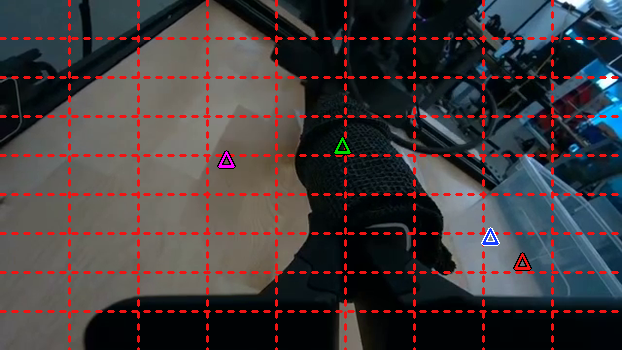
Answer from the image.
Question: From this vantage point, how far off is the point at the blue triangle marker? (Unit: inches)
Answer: 16.7 in

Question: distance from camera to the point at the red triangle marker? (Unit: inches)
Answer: 14.7 in

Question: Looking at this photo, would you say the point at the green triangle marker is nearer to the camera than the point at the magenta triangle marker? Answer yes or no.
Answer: yes

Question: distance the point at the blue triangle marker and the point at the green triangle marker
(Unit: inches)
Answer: 15.5 in

